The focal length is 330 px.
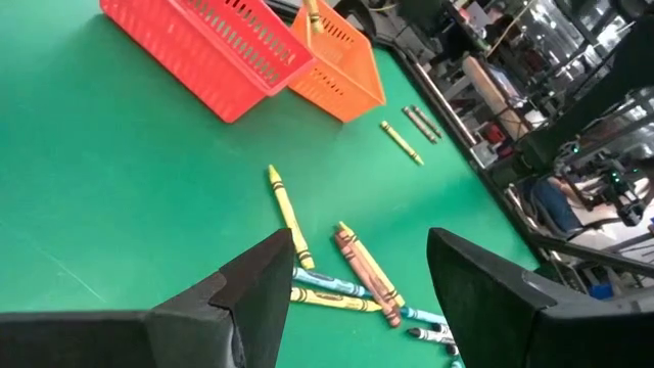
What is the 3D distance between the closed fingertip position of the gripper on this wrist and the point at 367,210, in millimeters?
228

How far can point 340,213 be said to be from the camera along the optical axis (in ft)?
1.00

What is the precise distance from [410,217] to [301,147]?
6.24 inches

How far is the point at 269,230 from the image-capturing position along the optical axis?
238mm

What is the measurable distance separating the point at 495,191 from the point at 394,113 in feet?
0.92

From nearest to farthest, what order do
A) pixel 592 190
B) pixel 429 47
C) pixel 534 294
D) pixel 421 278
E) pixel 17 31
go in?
pixel 534 294 < pixel 17 31 < pixel 421 278 < pixel 592 190 < pixel 429 47

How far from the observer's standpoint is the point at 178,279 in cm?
17.9

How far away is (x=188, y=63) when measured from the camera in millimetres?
237

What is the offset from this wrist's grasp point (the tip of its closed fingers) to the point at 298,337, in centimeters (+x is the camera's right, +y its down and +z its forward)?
(-3.0, 7.7, 9.9)

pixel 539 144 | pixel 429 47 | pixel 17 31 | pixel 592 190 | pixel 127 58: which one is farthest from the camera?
pixel 429 47

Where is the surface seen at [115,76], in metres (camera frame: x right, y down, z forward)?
(-0.142, -0.073, 0.217)

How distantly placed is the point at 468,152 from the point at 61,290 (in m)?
0.66

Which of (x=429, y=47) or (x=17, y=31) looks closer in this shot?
(x=17, y=31)

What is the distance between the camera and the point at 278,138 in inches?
11.78

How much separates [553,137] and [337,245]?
1.671 feet

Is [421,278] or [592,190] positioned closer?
[421,278]

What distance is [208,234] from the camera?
20.4cm

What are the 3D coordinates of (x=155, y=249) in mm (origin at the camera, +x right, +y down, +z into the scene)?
(-95, 35, 179)

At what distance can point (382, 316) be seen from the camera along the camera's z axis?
0.27 meters

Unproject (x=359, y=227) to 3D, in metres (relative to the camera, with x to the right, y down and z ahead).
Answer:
(0.027, 0.039, 0.311)

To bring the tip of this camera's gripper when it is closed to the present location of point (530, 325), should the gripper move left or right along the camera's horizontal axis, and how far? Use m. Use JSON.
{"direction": "right", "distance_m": 0.026}

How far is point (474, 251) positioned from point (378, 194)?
0.921 feet

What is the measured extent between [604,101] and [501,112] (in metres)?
1.31

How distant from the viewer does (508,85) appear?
77.53 inches

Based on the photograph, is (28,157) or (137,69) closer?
(28,157)

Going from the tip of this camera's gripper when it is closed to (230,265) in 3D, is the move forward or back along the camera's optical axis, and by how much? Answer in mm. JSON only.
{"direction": "back", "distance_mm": 31}

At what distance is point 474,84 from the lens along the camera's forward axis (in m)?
1.72
